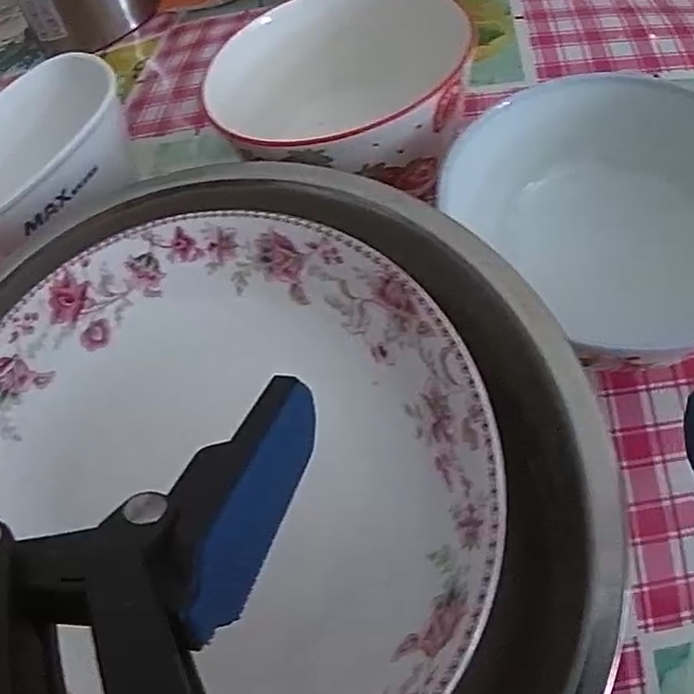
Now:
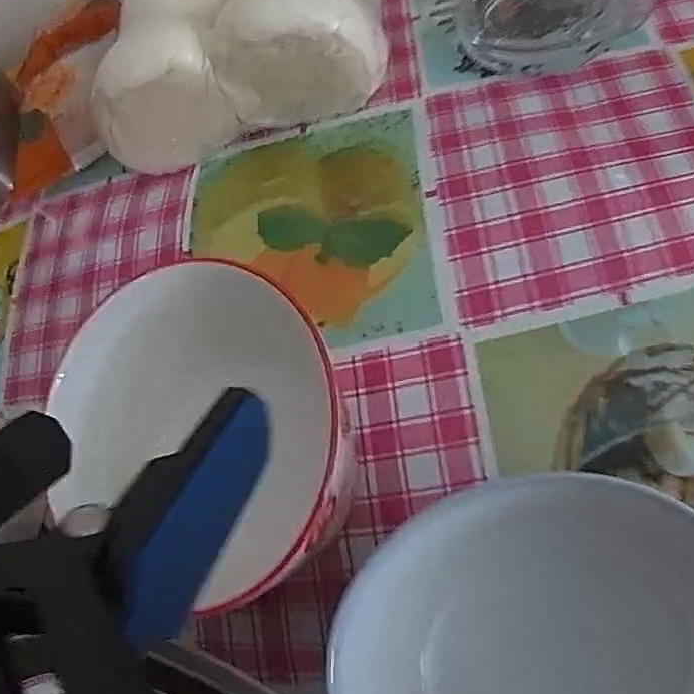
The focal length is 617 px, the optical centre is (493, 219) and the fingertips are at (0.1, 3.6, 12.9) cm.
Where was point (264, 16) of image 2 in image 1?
out of view
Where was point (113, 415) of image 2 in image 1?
[264, 92]
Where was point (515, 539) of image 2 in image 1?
[594, 135]
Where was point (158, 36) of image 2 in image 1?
out of view
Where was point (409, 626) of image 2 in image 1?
[509, 179]
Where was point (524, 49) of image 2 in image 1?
out of view
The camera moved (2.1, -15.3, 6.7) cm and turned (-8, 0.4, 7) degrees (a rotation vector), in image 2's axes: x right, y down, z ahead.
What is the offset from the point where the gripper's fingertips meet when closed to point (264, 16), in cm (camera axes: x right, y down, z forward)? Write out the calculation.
In image 1: out of view, so can't triangulate
Depth by eye: about 23.8 cm
Right of the camera: about -9.7 cm
Down from the camera: about -8.6 cm
From the fingertips = (right, down, depth) - fingertips = (-9.7, -8.6, 23.8) - (0.1, 3.6, 12.9) = (-9.8, -12.2, 10.9) cm
Is that point where the fingertips would close? no
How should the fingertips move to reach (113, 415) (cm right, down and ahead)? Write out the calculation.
In image 1: (264, 92)
Lens distortion: too large to triangulate
Depth by eye: about 18.0 cm
Right of the camera: about -13.4 cm
Down from the camera: about 6.9 cm
From the fingertips = (right, down, depth) - fingertips = (-13.4, 6.9, 18.0) - (0.1, 3.6, 12.9) = (-13.5, 3.3, 5.1) cm
Is that point where the fingertips would close? no
